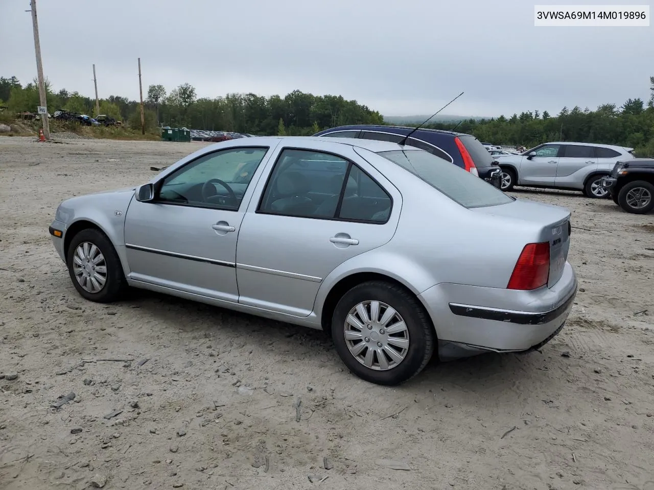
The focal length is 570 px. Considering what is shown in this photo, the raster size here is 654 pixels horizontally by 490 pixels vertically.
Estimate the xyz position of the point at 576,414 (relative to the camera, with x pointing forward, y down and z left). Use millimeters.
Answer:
(3414, 1020, -1499)

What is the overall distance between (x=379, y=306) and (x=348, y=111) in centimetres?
6161

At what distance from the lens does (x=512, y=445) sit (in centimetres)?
307

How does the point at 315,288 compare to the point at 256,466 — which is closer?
the point at 256,466

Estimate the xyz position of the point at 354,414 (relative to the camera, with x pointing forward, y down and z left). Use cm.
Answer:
(336, 101, -16)

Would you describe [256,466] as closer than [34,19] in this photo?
Yes

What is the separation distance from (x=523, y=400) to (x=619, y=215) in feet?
32.3

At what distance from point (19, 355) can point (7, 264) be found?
267cm

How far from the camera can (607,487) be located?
2.74m

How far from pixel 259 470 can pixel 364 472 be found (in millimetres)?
520

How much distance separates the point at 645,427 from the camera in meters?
3.28

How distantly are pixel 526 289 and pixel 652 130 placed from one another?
61.2 m

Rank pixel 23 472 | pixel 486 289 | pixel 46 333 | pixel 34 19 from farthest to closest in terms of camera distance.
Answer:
1. pixel 34 19
2. pixel 46 333
3. pixel 486 289
4. pixel 23 472

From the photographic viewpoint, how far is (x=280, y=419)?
10.8ft

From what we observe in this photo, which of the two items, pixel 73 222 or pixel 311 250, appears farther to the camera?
pixel 73 222

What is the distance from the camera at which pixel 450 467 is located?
2.87 meters

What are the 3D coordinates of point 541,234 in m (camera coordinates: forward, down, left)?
(3.25, -0.06, -1.23)

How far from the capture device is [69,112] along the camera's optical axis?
57.1 m

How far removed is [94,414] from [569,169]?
15.2 metres

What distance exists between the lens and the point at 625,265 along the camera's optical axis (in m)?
7.15

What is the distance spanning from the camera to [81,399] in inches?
134

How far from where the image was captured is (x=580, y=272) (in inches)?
261

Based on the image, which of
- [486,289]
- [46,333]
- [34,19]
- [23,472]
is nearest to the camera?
[23,472]
